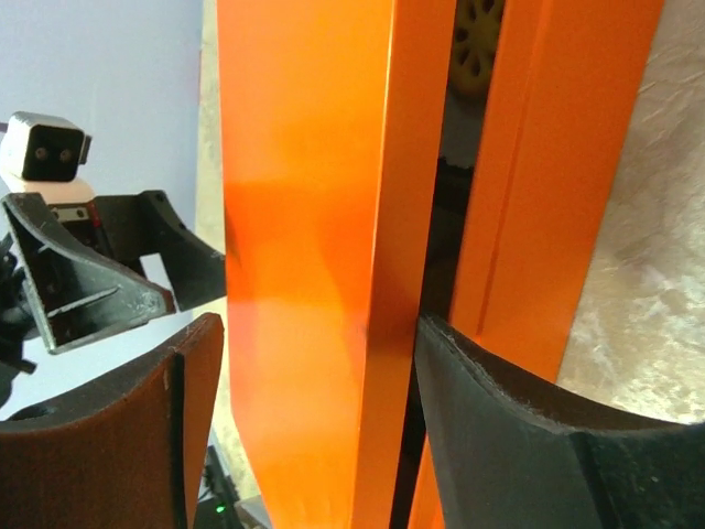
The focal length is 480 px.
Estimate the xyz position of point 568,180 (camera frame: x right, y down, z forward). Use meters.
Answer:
(0.065, -0.025, 0.149)

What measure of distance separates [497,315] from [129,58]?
1.876 feet

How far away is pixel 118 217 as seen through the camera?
34.9 centimetres

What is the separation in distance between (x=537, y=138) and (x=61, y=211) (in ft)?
1.017

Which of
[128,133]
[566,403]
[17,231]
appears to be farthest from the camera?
[128,133]

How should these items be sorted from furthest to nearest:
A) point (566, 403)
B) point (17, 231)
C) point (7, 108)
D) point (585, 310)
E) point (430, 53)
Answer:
1. point (7, 108)
2. point (17, 231)
3. point (585, 310)
4. point (430, 53)
5. point (566, 403)

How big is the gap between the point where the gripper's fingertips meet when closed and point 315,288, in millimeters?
20

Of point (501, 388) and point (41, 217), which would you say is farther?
point (41, 217)

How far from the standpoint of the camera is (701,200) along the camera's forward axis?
0.142 meters

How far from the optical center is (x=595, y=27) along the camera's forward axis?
0.426 feet

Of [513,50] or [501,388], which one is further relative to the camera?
[513,50]

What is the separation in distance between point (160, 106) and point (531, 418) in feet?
2.081

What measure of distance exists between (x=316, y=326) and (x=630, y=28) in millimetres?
131

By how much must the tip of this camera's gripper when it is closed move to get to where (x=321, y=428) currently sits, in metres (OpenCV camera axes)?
(-0.001, 0.043, 0.027)

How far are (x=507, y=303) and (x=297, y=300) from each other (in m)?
0.076

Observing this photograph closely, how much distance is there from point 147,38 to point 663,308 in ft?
1.958

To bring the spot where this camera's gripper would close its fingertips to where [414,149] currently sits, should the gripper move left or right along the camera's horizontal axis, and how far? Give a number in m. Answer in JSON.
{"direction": "right", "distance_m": 0.026}

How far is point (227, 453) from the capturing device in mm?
623

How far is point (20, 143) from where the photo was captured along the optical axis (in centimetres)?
30.5

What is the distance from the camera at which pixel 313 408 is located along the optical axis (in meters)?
0.180

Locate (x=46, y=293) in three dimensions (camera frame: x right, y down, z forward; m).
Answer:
(-0.185, 0.018, 0.276)

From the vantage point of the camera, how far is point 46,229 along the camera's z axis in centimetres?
27.4

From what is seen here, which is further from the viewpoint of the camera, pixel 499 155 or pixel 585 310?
pixel 585 310

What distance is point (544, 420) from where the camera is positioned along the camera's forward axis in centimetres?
6.8

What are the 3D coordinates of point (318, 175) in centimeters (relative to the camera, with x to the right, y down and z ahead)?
(-1.1, -2.8, 15.4)

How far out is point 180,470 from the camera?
0.100 meters

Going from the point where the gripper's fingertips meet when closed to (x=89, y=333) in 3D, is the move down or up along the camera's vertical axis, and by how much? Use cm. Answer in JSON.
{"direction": "down", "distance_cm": 2.4}
